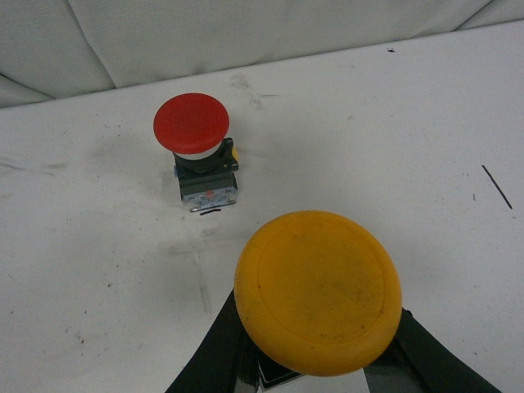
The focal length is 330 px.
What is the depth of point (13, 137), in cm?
25.0
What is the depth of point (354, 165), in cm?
24.2
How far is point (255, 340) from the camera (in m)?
0.066
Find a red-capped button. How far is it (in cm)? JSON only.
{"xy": [191, 122], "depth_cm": 16.5}
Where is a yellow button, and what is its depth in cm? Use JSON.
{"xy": [319, 298], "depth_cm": 6.6}
